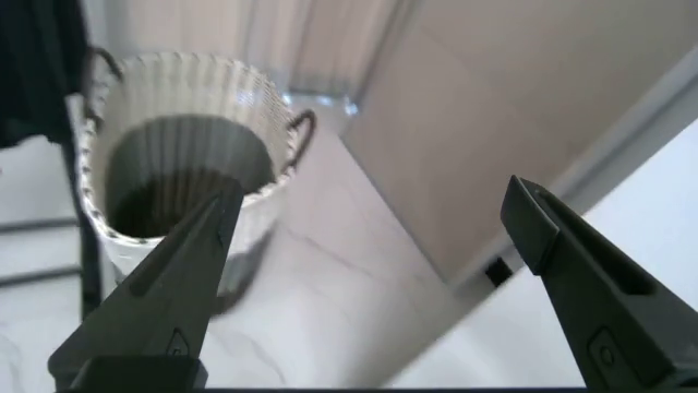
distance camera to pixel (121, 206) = 28 inches
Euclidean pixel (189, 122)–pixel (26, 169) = 19 inches
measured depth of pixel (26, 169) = 35 inches
